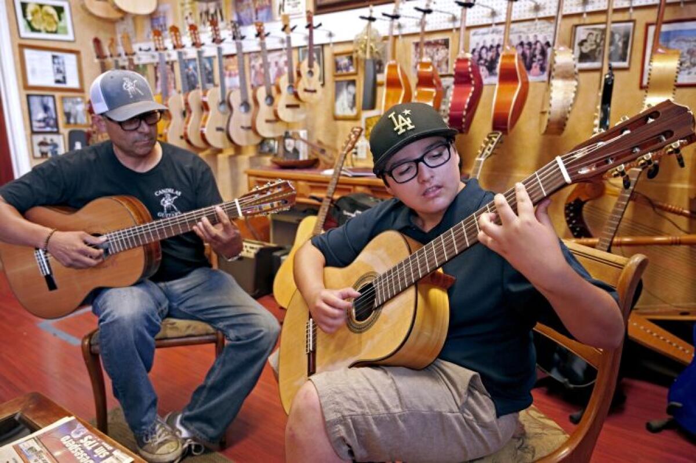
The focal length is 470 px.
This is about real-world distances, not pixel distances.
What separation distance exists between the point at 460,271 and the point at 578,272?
281 mm

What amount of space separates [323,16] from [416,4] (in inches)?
31.3

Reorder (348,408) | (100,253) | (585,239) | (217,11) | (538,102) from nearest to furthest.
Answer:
(348,408)
(100,253)
(585,239)
(538,102)
(217,11)

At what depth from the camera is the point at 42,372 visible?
8.05ft

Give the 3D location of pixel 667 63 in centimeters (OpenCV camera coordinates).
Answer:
(140, -74, 208)

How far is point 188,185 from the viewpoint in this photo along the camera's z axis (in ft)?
6.66

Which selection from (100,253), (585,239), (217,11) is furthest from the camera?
(217,11)

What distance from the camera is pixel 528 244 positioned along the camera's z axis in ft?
2.80

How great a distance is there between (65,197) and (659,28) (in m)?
2.72

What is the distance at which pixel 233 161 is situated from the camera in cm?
441

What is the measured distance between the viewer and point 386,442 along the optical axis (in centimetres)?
101

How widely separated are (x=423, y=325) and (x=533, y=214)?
0.36m

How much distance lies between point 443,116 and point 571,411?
1.82 meters

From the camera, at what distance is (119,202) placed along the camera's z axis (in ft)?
6.10

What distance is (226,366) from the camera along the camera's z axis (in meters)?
1.79

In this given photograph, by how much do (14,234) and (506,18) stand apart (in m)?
2.62

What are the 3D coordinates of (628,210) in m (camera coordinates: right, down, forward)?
(1.52, -0.11, 2.58)

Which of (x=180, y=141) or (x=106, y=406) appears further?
(x=180, y=141)

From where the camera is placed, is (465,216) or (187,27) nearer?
(465,216)

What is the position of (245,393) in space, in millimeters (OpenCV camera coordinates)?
(-392, 615, 1810)

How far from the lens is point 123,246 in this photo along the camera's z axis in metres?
1.84

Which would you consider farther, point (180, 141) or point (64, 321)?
point (180, 141)

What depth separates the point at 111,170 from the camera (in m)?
1.97
